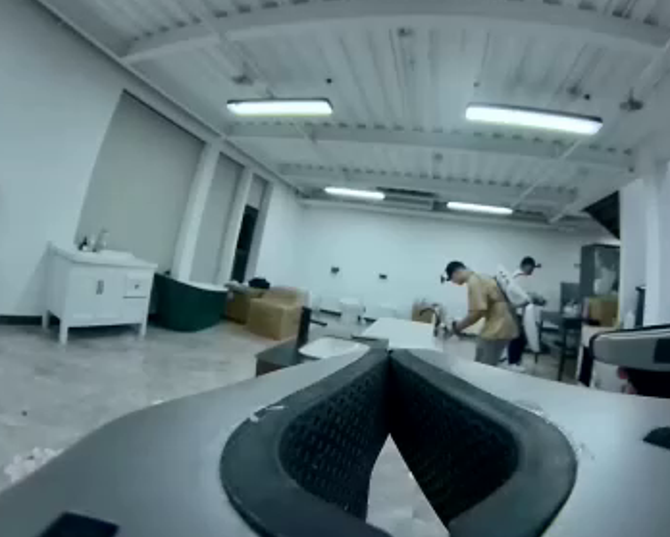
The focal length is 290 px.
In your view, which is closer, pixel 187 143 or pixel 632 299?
pixel 632 299

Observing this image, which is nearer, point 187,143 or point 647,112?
point 647,112

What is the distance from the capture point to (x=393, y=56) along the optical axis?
1929 millimetres

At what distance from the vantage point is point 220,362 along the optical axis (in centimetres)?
292.8

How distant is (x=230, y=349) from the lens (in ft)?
11.029

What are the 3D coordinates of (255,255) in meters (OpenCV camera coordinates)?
(-1.423, -0.215, 5.218)

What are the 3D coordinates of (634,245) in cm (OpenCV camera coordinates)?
(364.3, -8.5, 249.0)

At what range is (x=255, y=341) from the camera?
151.53 inches

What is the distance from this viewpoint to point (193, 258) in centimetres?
432.8

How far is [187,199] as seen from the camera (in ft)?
12.996

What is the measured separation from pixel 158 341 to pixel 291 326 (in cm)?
179.2

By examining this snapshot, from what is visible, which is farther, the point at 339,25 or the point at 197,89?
the point at 197,89

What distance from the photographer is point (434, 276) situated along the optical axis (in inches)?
196.93

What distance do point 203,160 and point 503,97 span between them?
13.072 ft

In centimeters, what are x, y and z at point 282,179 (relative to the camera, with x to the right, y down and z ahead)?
(-102.0, -162.2, 527.9)

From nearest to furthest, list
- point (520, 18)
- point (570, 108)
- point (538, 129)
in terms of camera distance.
point (520, 18) → point (570, 108) → point (538, 129)

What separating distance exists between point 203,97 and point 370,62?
2.320m

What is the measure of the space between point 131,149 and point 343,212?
3.565 meters

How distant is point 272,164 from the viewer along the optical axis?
5070mm

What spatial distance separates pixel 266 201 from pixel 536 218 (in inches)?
194.10

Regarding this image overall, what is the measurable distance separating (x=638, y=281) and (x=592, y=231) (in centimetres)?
225.3

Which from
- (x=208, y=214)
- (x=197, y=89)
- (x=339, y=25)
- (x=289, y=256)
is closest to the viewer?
(x=339, y=25)

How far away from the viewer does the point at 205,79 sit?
2758mm
